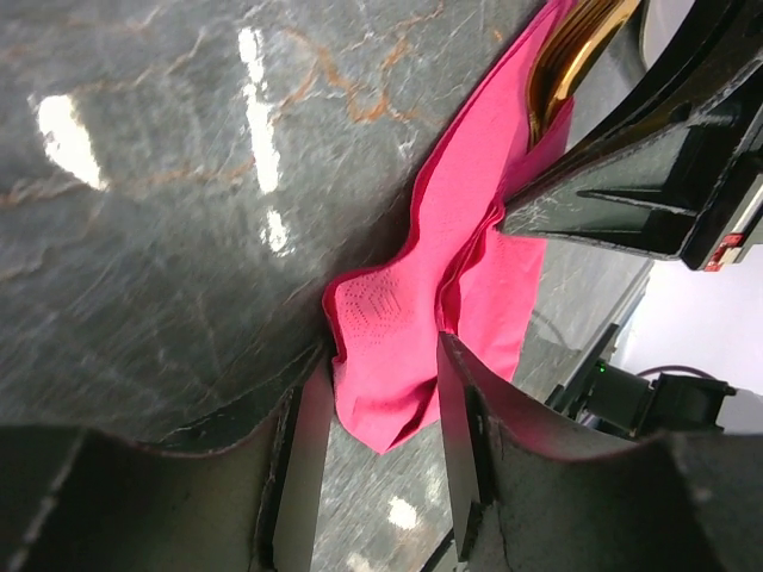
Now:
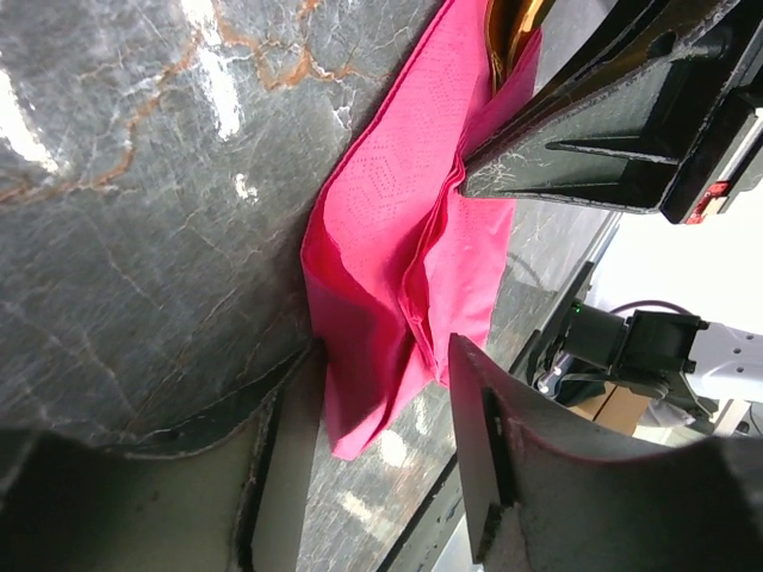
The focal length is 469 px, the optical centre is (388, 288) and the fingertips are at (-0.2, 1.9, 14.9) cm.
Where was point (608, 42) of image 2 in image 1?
[634, 109]
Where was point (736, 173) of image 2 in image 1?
[749, 226]
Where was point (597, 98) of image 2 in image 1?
[624, 154]
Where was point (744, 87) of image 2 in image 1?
[753, 152]
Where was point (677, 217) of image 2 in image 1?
[696, 263]
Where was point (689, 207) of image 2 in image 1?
[707, 255]
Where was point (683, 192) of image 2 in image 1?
[701, 241]
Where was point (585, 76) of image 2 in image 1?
[614, 136]
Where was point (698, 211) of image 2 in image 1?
[714, 259]
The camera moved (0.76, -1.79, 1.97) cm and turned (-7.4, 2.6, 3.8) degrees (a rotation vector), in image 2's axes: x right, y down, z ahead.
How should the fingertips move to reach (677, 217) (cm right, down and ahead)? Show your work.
Match in image 1: (696, 263)
Lens distortion: small
Without the rotation = (696, 263) rotated by (7.4, -2.6, -3.8) degrees = (667, 183)
Parallax in y = 183 - 217 = -34 px
Pixels from centre = 183 - 288 = -105 px
Depth = (focal length * move down - pixels from centre * move ahead) / parallax = (469 * (-1.79) - (-105) * 1.97) / (-34) = (-839.51 - (-206.85)) / (-34) = -632.66 / (-34) = 18.6 cm
Right of the camera = (x - centre x) * depth / focal length = (677 - 388) * 18.6 / 469 = 11.5 cm
Down from the camera = (y - centre y) * depth / focal length = (217 - 288) * 18.6 / 469 = -2.8 cm
From the fingertips = (right, down, depth) - fingertips = (11.5, -2.8, 18.6) - (-0.2, 1.9, 14.9) = (11.7, -4.7, 3.7) cm
Is that point where the fingertips would close? no
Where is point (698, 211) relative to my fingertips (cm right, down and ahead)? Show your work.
Match in image 1: (714, 259)
Lens distortion: small
Without the rotation = (714, 259) rotated by (7.4, -2.6, -3.8) degrees = (685, 178)
Parallax in y = 178 - 211 = -33 px
Pixels from centre = 178 - 288 = -110 px
Depth = (focal length * move down - pixels from centre * move ahead) / parallax = (469 * (-1.79) - (-110) * 1.97) / (-33) = (-839.51 - (-216.7)) / (-33) = -622.81 / (-33) = 18.9 cm
Right of the camera: about 12.7 cm
Down from the camera: about -3.1 cm
From the fingertips = (right, down, depth) - fingertips = (12.7, -3.1, 18.9) - (-0.2, 1.9, 14.9) = (12.9, -5.0, 4.0) cm
Is that point where the fingertips would close? no
